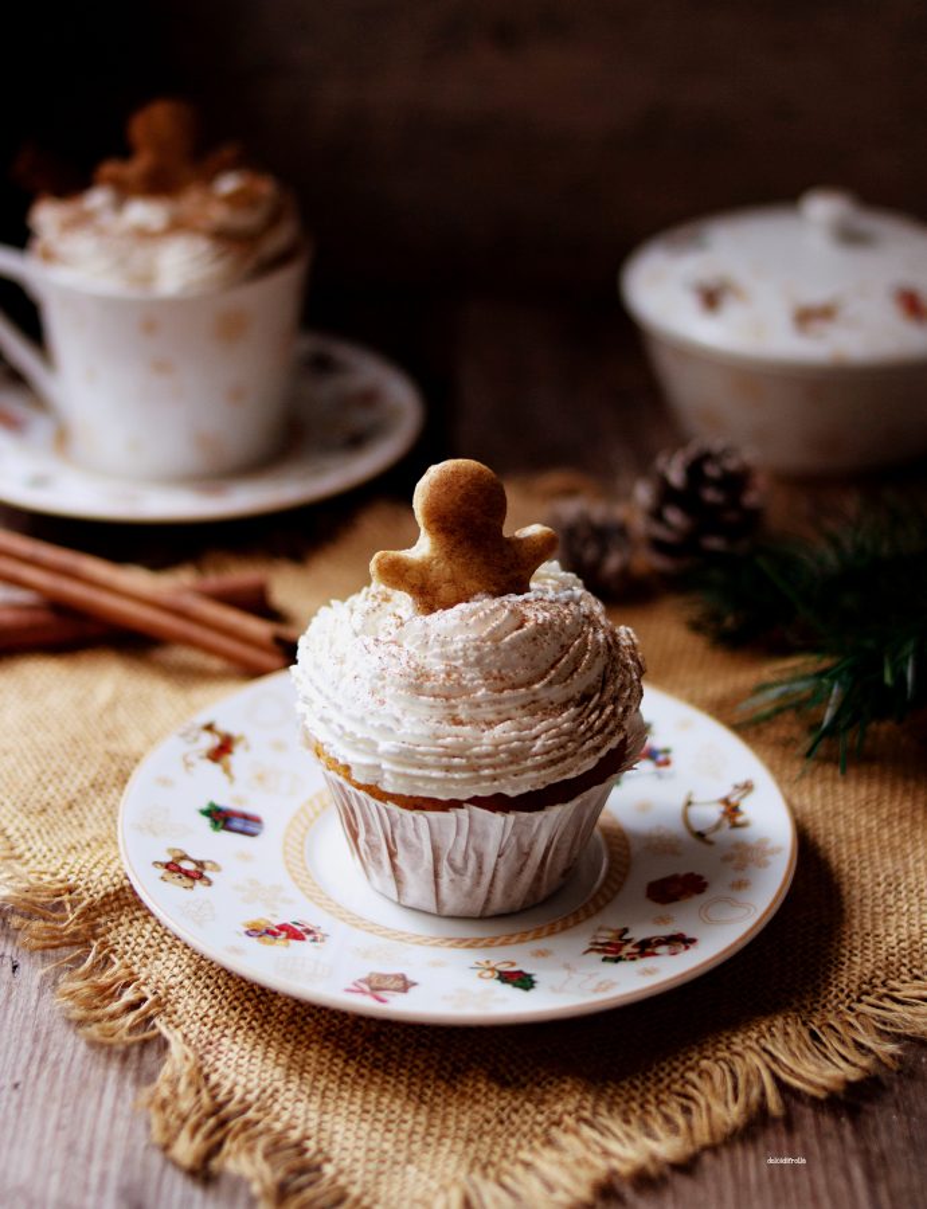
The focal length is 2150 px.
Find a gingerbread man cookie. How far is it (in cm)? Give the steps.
Pixel: (462, 542)
Opposite edges: (376, 582), (544, 525)
Span in pixels = √((544 − 376)² + (582 − 525)²) = 177 px
Actual span ≈ 4.0 cm
Distance = focal length × actual span / span in pixels = 2150 × 4.0 / 177 = 48.6 cm
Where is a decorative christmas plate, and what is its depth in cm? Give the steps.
Pixel: (399, 962)
Opposite edges: (125, 860), (786, 887)
Span in pixels = √((786 − 125)² + (887 − 860)²) = 662 px
Actual span ≈ 15.3 cm
Distance = focal length × actual span / span in pixels = 2150 × 15.3 / 662 = 49.7 cm
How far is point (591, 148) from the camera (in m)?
0.877
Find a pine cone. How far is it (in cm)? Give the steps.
Pixel: (697, 505)
Opposite edges: (646, 555), (744, 458)
Span in pixels = √((744 − 646)² + (555 − 458)²) = 138 px
Actual span ≈ 4.3 cm
Distance = focal length × actual span / span in pixels = 2150 × 4.3 / 138 = 67.0 cm
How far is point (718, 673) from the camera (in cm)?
62.2
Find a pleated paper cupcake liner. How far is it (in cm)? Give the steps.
Pixel: (465, 849)
Opposite edges: (349, 844), (581, 852)
Span in pixels = √((581 − 349)² + (852 − 844)²) = 232 px
Actual span ≈ 5.2 cm
Distance = focal length × actual span / span in pixels = 2150 × 5.2 / 232 = 48.2 cm
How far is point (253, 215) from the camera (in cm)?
67.4
